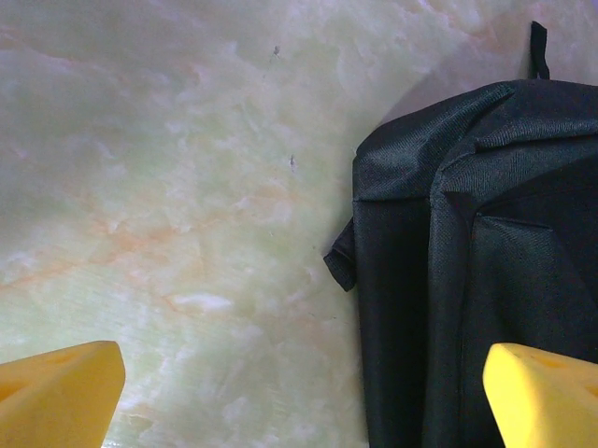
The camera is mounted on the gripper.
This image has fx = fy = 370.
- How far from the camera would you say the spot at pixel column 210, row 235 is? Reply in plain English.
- About 186 millimeters from the camera.
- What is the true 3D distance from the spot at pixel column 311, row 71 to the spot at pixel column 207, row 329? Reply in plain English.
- Straight line: 154 millimeters.
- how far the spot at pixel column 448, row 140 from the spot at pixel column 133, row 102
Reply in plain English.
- 152 millimeters
